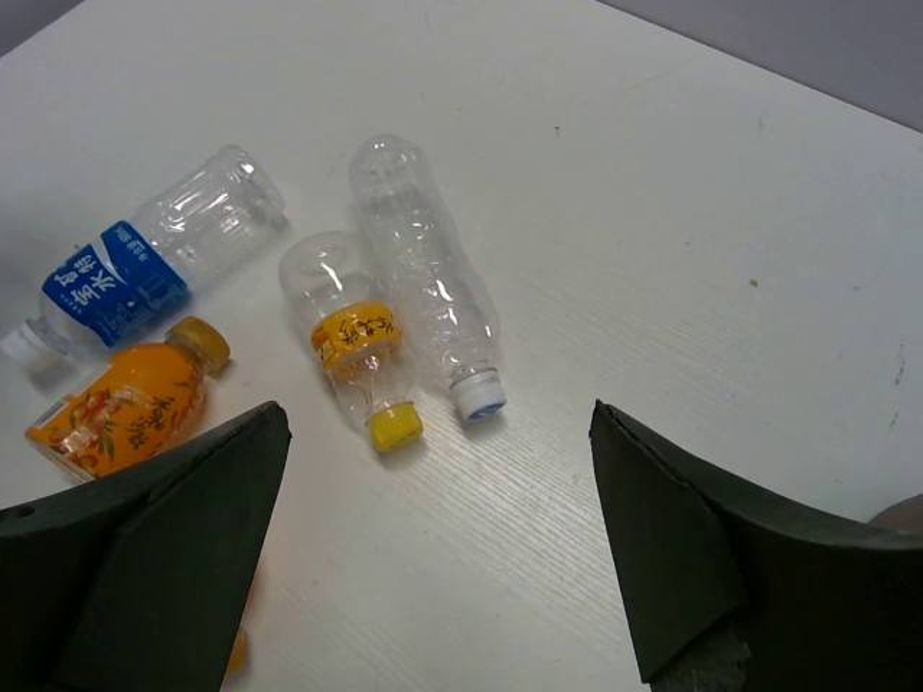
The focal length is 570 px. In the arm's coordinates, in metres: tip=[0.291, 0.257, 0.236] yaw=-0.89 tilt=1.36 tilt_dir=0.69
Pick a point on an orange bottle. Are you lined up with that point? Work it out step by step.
Orange bottle: pixel (104, 428)
Where the gripper would land if it went straight down: (465, 546)
Error right in the picture ≈ -0.200 m
Error up in the picture ≈ 0.053 m
Picture right, in the arm's axes = (cos(yaw), sin(yaw)) = (cos(-0.89), sin(-0.89)) = (0.629, -0.777)
Picture up, in the arm's axes = (-sin(yaw), cos(yaw)) = (0.777, 0.629)
Move = error right * picture right + error up * picture up = -0.200 * (0.629, -0.777) + 0.053 * (0.777, 0.629) = (-0.085, 0.189) m
New position = tip + move = (0.291, 0.257) + (-0.085, 0.189) = (0.206, 0.446) m
Length of the move = sqrt((-0.085)^2 + 0.189^2) = 0.207 m
Lined up (within 0.02 m)? 0.207 >= 0.02, so no
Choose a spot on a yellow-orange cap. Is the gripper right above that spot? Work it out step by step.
Yellow-orange cap: pixel (395, 426)
Where the gripper would land if it went straight down: (465, 546)
Error right in the picture ≈ -0.042 m
Error up in the picture ≈ 0.067 m
Picture right, in the arm's axes = (cos(yaw), sin(yaw)) = (cos(-0.89), sin(-0.89)) = (0.629, -0.777)
Picture up, in the arm's axes = (-sin(yaw), cos(yaw)) = (0.777, 0.629)
Move = error right * picture right + error up * picture up = -0.042 * (0.629, -0.777) + 0.067 * (0.777, 0.629) = (0.026, 0.075) m
New position = tip + move = (0.291, 0.257) + (0.026, 0.075) = (0.317, 0.332) m
Length of the move = sqrt(0.026^2 + 0.075^2) = 0.079 m
Lined up (within 0.02 m)? 0.079 >= 0.02, so no
